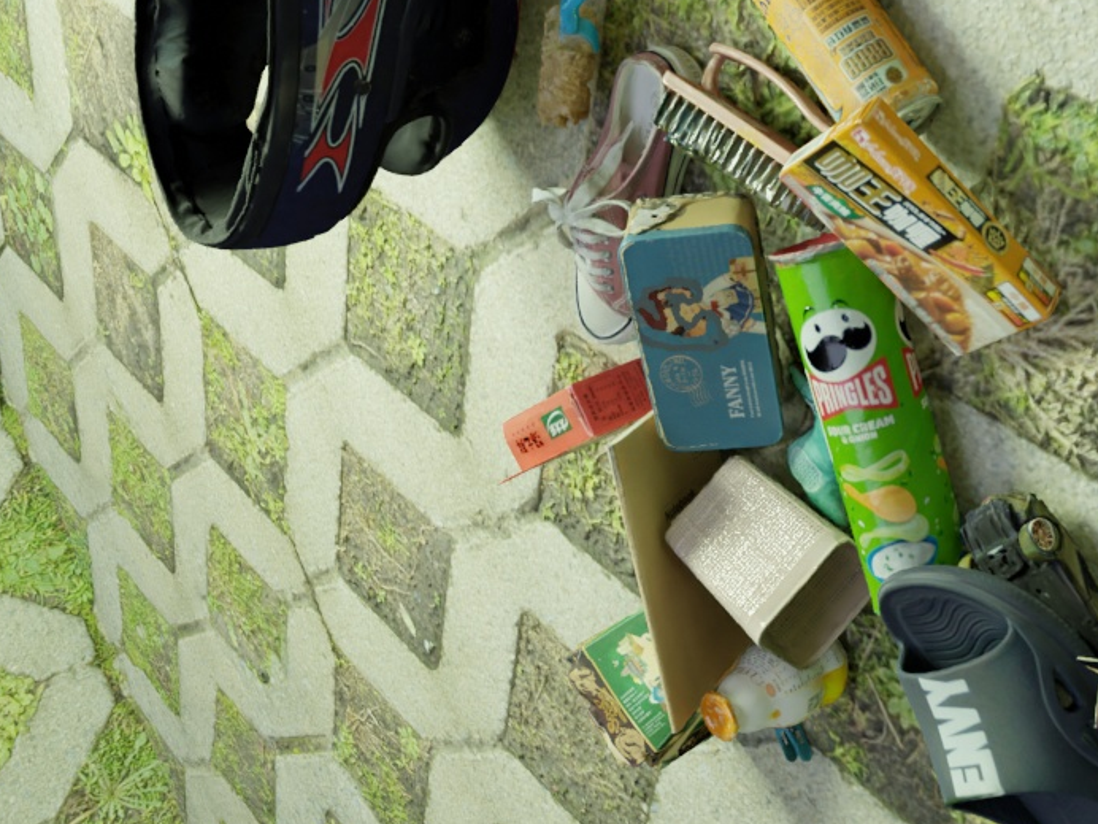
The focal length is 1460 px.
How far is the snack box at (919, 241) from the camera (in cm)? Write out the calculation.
Opposite edges: (824, 132), (1018, 331)
True span parallel to the image plane: about 15.4 cm
Span in pixels = sqrt((1018 - 824)^2 + (331 - 132)^2) = 278 px
Depth = focal length * true span / span in pixels = 1460 * 15.4 / 278 = 80.9 cm
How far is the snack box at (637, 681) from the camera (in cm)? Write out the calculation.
Opposite edges: (601, 631), (672, 759)
True span parallel to the image plane: about 11.3 cm
Span in pixels = sqrt((672 - 601)^2 + (759 - 631)^2) = 146 px
Depth = focal length * true span / span in pixels = 1460 * 11.3 / 146 = 113.0 cm
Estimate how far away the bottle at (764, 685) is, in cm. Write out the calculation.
Opposite edges: (701, 703), (847, 672)
True span parallel to the image plane: about 10.4 cm
Span in pixels = sqrt((847 - 701)^2 + (703 - 672)^2) = 149 px
Depth = focal length * true span / span in pixels = 1460 * 10.4 / 149 = 101.9 cm
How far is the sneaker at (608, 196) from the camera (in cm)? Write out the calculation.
Opposite edges: (665, 46), (588, 336)
True span parallel to the image plane: about 20.9 cm
Span in pixels = sqrt((665 - 588)^2 + (336 - 46)^2) = 300 px
Depth = focal length * true span / span in pixels = 1460 * 20.9 / 300 = 101.7 cm
